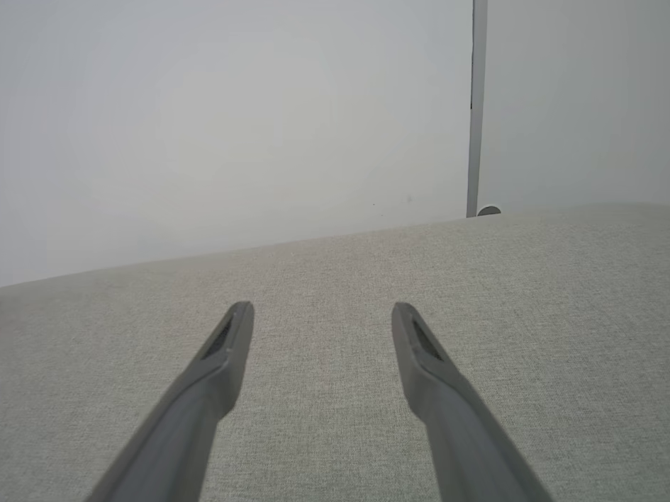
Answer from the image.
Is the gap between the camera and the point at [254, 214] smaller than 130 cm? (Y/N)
Y
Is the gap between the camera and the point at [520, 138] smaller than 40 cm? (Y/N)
N
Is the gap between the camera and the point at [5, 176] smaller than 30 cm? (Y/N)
N
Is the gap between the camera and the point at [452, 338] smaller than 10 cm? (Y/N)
N
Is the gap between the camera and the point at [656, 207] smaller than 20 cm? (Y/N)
N
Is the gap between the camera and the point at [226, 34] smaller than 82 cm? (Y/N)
Y
